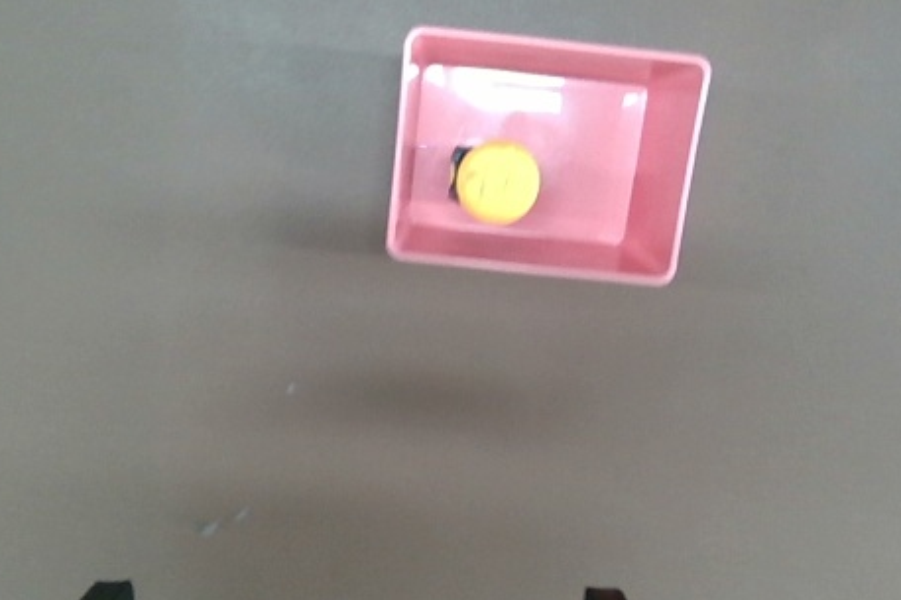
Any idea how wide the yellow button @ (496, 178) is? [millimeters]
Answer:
~39 mm
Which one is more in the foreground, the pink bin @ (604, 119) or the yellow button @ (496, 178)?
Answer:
The yellow button
